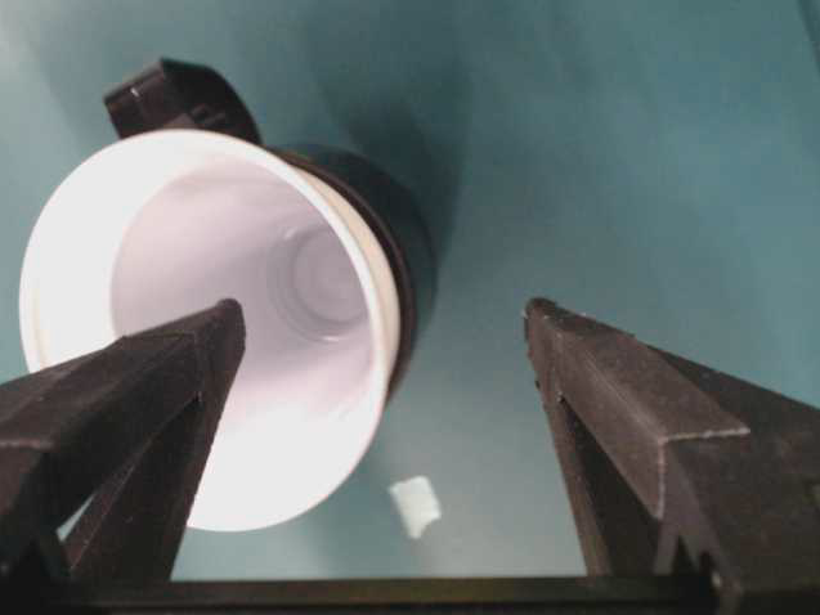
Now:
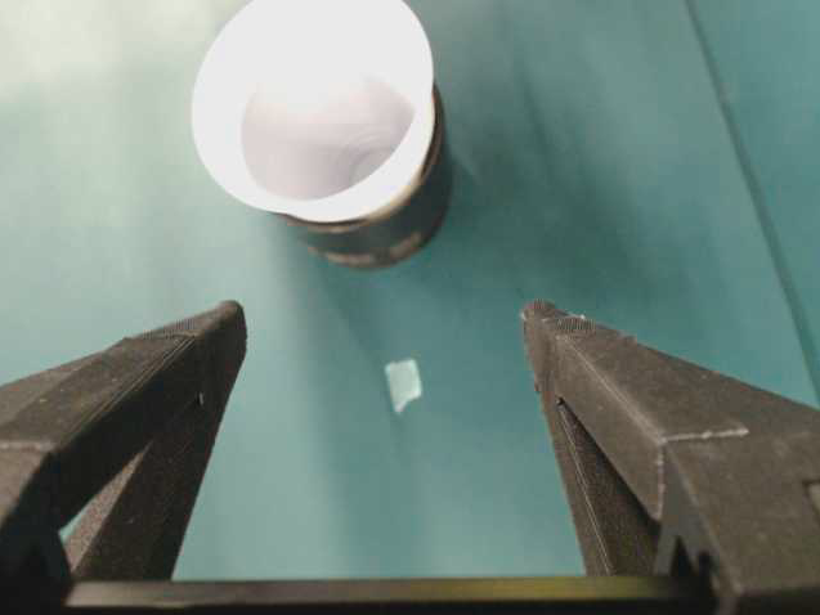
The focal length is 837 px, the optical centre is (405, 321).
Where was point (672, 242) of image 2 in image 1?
[744, 295]
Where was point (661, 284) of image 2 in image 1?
[731, 353]
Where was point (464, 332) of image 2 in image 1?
[480, 438]
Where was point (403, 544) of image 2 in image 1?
out of view
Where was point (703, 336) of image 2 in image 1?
hidden
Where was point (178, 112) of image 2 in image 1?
[37, 189]
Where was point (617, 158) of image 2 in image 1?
[660, 184]
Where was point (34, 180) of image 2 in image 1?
out of view
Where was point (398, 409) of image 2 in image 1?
[415, 535]
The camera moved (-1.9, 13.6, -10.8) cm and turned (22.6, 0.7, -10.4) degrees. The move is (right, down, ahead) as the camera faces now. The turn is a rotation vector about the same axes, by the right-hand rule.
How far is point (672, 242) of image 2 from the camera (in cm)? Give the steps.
Match in image 1: (744, 295)
Lens distortion: small
Without the rotation = (744, 295) rotated by (-22.6, -0.7, 10.4) degrees = (728, 705)
Parallax in y = 705 - 242 = 463 px
Pixels from centre = 705 - 321 = 384 px
Depth = (focal length * move down - pixels from centre * move ahead) / parallax = (837 * 13.6 - 384 * (-10.8)) / 463 = (11383.2 - (-4147.2)) / 463 = 15530.4 / 463 = 33.5 cm
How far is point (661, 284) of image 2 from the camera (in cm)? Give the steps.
Match in image 1: (731, 353)
Lens distortion: small
Without the rotation = (731, 353) rotated by (-22.6, -0.7, 10.4) degrees = (712, 772)
Parallax in y = 772 - 284 = 488 px
Pixels from centre = 772 - 321 = 451 px
Depth = (focal length * move down - pixels from centre * move ahead) / parallax = (837 * 13.6 - 451 * (-10.8)) / 488 = (11383.2 - (-4870.8)) / 488 = 16254 / 488 = 33.3 cm
